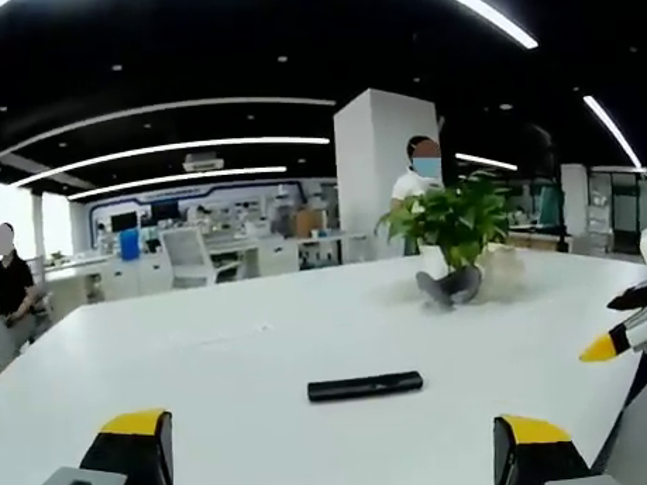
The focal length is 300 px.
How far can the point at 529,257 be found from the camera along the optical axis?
1160 millimetres

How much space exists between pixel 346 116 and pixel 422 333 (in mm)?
3673

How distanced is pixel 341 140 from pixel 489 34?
2346 mm

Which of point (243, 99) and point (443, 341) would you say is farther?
point (243, 99)

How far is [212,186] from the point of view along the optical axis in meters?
5.236

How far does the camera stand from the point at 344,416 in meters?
0.305

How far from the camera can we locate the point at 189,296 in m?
0.926

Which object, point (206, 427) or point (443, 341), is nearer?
point (206, 427)

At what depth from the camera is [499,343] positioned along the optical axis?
1.417ft

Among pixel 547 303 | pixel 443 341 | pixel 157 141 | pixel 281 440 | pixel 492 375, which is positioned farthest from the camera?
pixel 157 141

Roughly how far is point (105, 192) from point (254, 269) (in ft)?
14.886

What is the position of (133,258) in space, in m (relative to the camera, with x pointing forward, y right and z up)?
(2.827, -2.115, -0.134)

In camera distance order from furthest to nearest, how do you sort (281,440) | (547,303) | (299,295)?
1. (299,295)
2. (547,303)
3. (281,440)

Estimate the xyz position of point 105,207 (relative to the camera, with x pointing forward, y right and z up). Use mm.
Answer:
(4837, -4423, 798)

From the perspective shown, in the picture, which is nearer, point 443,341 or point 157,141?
point 443,341

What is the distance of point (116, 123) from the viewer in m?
3.140

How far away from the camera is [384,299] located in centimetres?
75.9

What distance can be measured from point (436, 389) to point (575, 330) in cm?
34.9

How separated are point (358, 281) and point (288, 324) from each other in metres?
0.412

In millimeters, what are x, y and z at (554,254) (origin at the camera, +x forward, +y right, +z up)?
(1168, 1153, -34)

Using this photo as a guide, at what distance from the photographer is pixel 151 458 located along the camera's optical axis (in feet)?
0.202

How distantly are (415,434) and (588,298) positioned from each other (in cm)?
67.5

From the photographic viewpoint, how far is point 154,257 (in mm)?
2397
